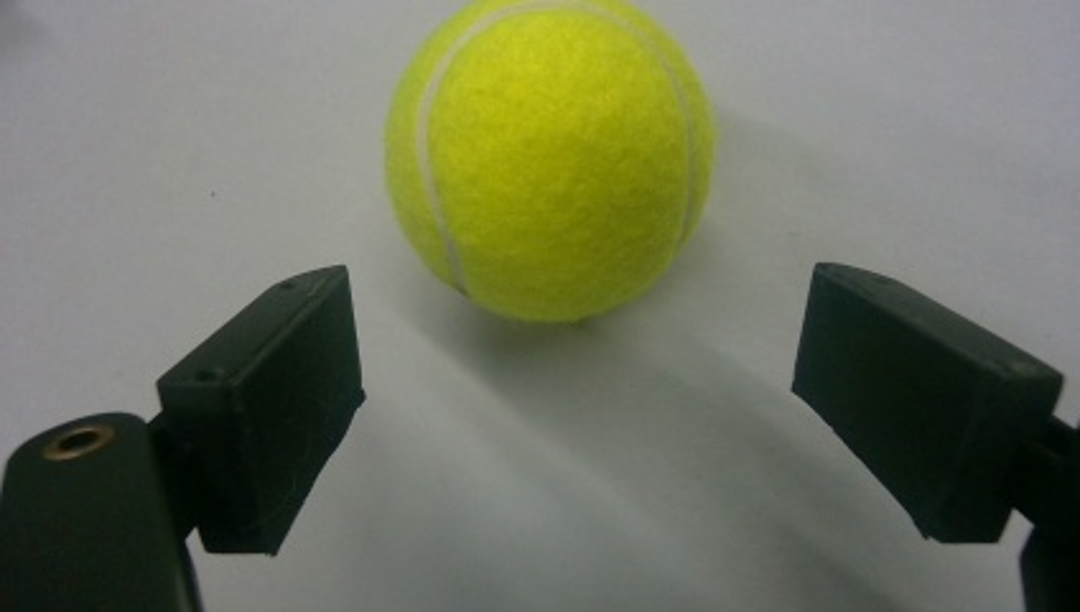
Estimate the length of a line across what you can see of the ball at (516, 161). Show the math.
True span ≈ 5.9 cm
Edge pixels: (385, 161), (711, 161)
Span in pixels = 711 - 385 = 326 px
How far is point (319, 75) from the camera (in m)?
0.19
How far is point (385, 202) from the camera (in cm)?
16.2
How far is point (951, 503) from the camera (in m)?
0.07
